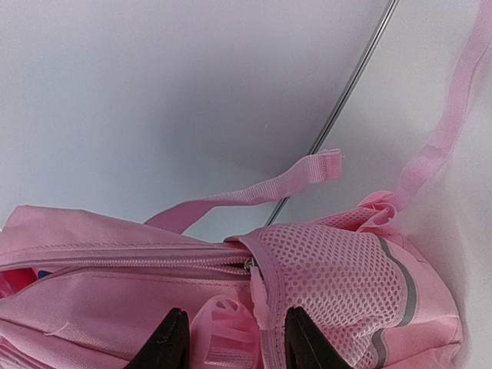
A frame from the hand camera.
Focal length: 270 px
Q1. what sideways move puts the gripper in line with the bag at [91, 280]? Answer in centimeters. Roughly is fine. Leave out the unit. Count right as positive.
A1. -8

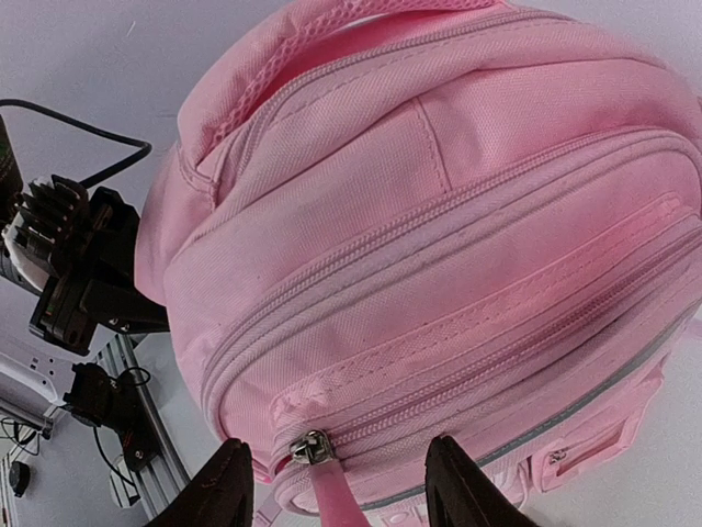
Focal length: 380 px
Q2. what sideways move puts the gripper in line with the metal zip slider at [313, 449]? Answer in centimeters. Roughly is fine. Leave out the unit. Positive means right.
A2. -1

